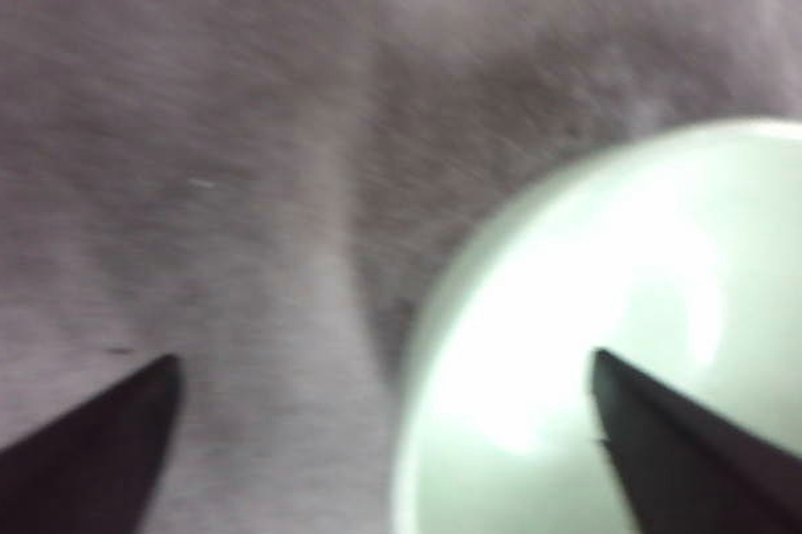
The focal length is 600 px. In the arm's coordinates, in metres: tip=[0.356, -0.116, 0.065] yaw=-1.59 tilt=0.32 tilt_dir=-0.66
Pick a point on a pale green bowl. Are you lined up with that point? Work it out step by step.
Pale green bowl: pixel (656, 252)
Where the gripper would land: (361, 316)
Gap right in the image ≈ 0.083 m
Gap up in the image ≈ 0.016 m
Image right, in the arm's axes = (cos(yaw), sin(yaw)) = (cos(-1.59), sin(-1.59)) = (-0.019, -1.000)
Image up, in the arm's axes = (-sin(yaw), cos(yaw)) = (1.000, -0.019)
Move = gap right · image right + gap up · image up = 0.083 · (-0.019, -1.000) + 0.016 · (1.000, -0.019) = (0.014, -0.083) m
Goal = tip + move = (0.356, -0.116) + (0.014, -0.083) = (0.370, -0.199) m
Distance to move = √(0.014² + (-0.083)²) = 0.084 m
Lined up (within 0.02 m)? 0.084 ≥ 0.02, so no
